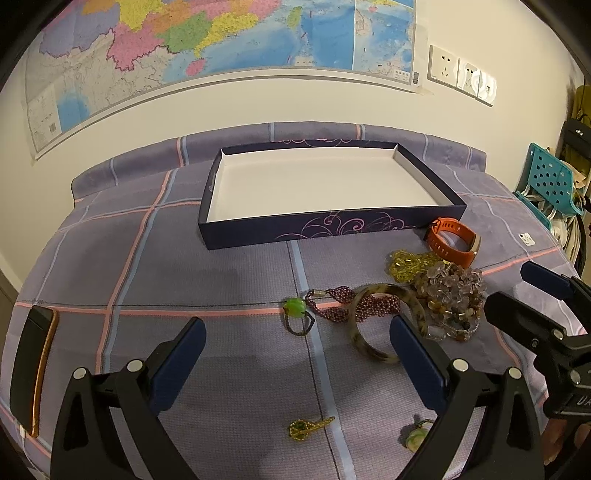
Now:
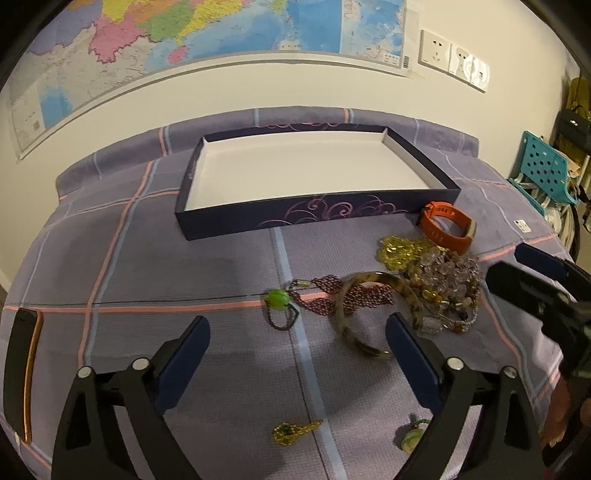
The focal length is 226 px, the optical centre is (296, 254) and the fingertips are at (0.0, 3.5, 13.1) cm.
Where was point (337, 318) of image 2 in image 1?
[349, 326]
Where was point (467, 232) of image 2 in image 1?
[471, 247]
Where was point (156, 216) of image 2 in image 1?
[176, 225]
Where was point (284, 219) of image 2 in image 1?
[301, 233]
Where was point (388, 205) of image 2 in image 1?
[398, 221]
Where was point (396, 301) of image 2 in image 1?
[403, 311]
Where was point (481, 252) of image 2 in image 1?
[484, 265]
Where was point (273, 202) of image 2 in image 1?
[291, 217]
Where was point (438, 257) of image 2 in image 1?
[443, 271]
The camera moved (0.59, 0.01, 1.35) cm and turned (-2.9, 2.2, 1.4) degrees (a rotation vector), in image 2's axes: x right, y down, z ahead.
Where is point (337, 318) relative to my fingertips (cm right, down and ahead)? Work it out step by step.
Same point in image 1: (349, 326)
Lens distortion: small
Corrected for the turn = (349, 326) rotated by (2.9, -2.2, -1.4) degrees = (341, 312)
Shift in y = 312 - 318 = -6 px, too small to triangulate
Depth: about 13.8 cm
Right of the camera: about 2.6 cm
Down from the camera: about 4.1 cm
Offset = (right, down, depth) - fingertips = (2.6, 4.1, 13.8) - (0.0, 3.5, 13.1) = (2.6, 0.6, 0.7) cm
If I closed now, would that point be between the fingertips? maybe
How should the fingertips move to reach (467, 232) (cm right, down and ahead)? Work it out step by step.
Same point in image 1: (471, 247)
Lens distortion: too large to triangulate
Depth: about 17.6 cm
Right of the camera: about 16.8 cm
Down from the camera: about -2.2 cm
Offset = (right, down, depth) - fingertips = (16.8, -2.2, 17.6) - (0.0, 3.5, 13.1) = (16.8, -5.7, 4.5) cm
If I closed now, would that point be between the fingertips? no
